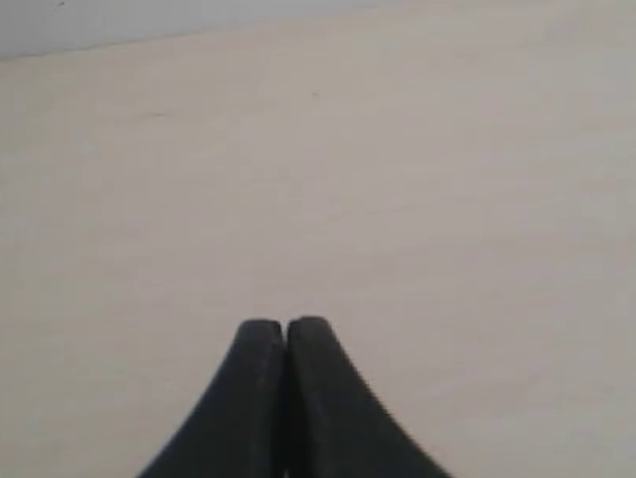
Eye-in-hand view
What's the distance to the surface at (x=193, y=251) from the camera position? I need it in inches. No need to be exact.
17
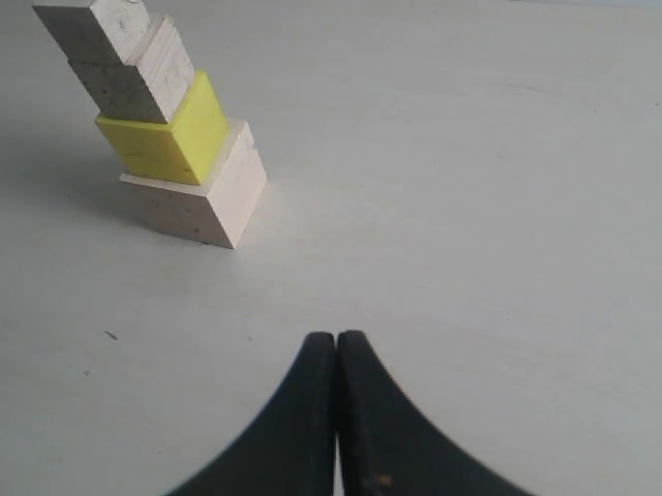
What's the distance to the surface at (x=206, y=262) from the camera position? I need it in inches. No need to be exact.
18
